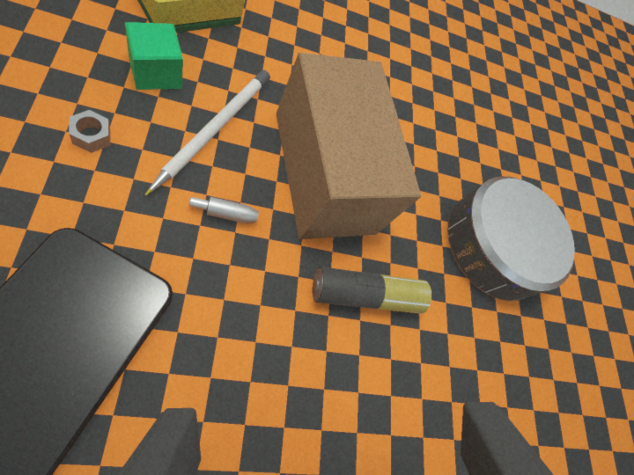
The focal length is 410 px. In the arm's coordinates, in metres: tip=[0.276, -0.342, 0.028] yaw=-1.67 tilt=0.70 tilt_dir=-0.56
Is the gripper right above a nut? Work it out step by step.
Nut: pixel (89, 122)
Going straight down, the gripper lands at: (267, 423)
Error right in the picture ≈ -0.110 m
Error up in the picture ≈ 0.162 m
Picture right, in the arm's axes = (cos(yaw), sin(yaw)) = (cos(-1.67), sin(-1.67)) = (-0.099, -0.995)
Picture up, in the arm's axes = (-sin(yaw), cos(yaw)) = (0.995, -0.099)
Move = error right × picture right + error up × picture up = -0.110 × (-0.099, -0.995) + 0.162 × (0.995, -0.099) = (0.172, 0.093) m
Target = tip + move = (0.276, -0.342) + (0.172, 0.093) = (0.448, -0.249) m
Length of the move = √(0.172² + 0.093²) = 0.196 m
Lined up (within 0.02 m)? 0.196 ≥ 0.02, so no
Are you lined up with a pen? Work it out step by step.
Pen: pixel (209, 131)
Going straight down, the gripper lands at: (267, 423)
Error right in the picture ≈ -0.043 m
Error up in the picture ≈ 0.168 m
Picture right, in the arm's axes = (cos(yaw), sin(yaw)) = (cos(-1.67), sin(-1.67)) = (-0.099, -0.995)
Picture up, in the arm's axes = (-sin(yaw), cos(yaw)) = (0.995, -0.099)
Move = error right × picture right + error up × picture up = -0.043 × (-0.099, -0.995) + 0.168 × (0.995, -0.099) = (0.171, 0.026) m
Target = tip + move = (0.276, -0.342) + (0.171, 0.026) = (0.447, -0.316) m
Length of the move = √(0.171² + 0.026²) = 0.173 m
Lined up (within 0.02 m)? 0.173 ≥ 0.02, so no
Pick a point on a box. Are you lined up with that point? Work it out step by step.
Box: pixel (343, 148)
Going straight down, the gripper lands at: (267, 423)
Error right in the picture ≈ 0.026 m
Error up in the picture ≈ 0.136 m
Picture right, in the arm's axes = (cos(yaw), sin(yaw)) = (cos(-1.67), sin(-1.67)) = (-0.099, -0.995)
Picture up, in the arm's axes = (-sin(yaw), cos(yaw)) = (0.995, -0.099)
Move = error right × picture right + error up × picture up = 0.026 × (-0.099, -0.995) + 0.136 × (0.995, -0.099) = (0.133, -0.039) m
Target = tip + move = (0.276, -0.342) + (0.133, -0.039) = (0.409, -0.381) m
Length of the move = √(0.133² + (-0.039)²) = 0.139 m
Lined up (within 0.02 m)? 0.139 ≥ 0.02, so no
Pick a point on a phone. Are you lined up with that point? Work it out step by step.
Phone: pixel (67, 343)
Going straight down, the gripper lands at: (267, 423)
Error right in the picture ≈ -0.097 m
Error up in the picture ≈ 0.037 m
Picture right, in the arm's axes = (cos(yaw), sin(yaw)) = (cos(-1.67), sin(-1.67)) = (-0.099, -0.995)
Picture up, in the arm's axes = (-sin(yaw), cos(yaw)) = (0.995, -0.099)
Move = error right × picture right + error up × picture up = -0.097 × (-0.099, -0.995) + 0.037 × (0.995, -0.099) = (0.046, 0.093) m
Target = tip + move = (0.276, -0.342) + (0.046, 0.093) = (0.322, -0.249) m
Length of the move = √(0.046² + 0.093²) = 0.104 m
Lined up (within 0.02 m)? 0.104 ≥ 0.02, so no
